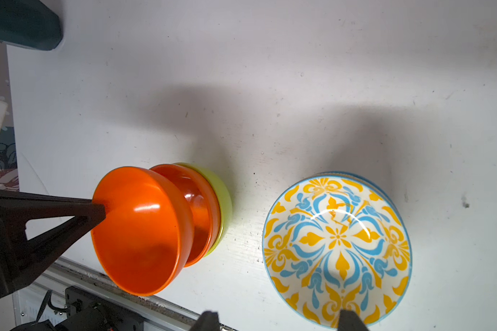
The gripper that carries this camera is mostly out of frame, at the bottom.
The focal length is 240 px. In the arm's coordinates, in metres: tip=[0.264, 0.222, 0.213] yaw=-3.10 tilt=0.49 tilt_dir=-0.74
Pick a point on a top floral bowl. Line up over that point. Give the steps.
Top floral bowl: pixel (335, 238)
Going straight down, the gripper lands at: (333, 222)
Gap right in the picture ≈ 0.001 m
Gap up in the picture ≈ -0.015 m
Picture right, in the arm's axes = (cos(yaw), sin(yaw)) = (cos(-3.10), sin(-3.10)) = (-0.999, -0.042)
Picture up, in the arm's axes = (-sin(yaw), cos(yaw)) = (0.042, -0.999)
Move = gap right × picture right + gap up × picture up = 0.001 × (-0.999, -0.042) + (-0.015) × (0.042, -0.999) = (-0.002, 0.015) m
Target = tip + move = (0.264, 0.222) + (-0.002, 0.015) = (0.262, 0.237) m
Length of the move = √((-0.002)² + 0.015²) = 0.015 m
Lined up to begin with (within 0.02 m)? 0.015 < 0.02, so yes
